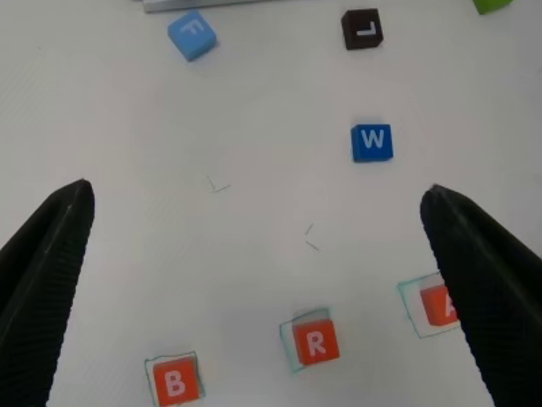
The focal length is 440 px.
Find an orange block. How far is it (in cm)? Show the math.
Location: (316, 345)
Edge pixels: (312, 322), (320, 361)
Size in pixels = sqrt((320 - 312)**2 + (361 - 322)**2) = 40 px
Actual size ~ 3.1 cm
Depth = focal length * actual size / size in pixels = 440 * 3.1 / 40 = 34.1 cm
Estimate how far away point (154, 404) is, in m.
0.331
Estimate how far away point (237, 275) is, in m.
0.352
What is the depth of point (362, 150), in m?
0.363
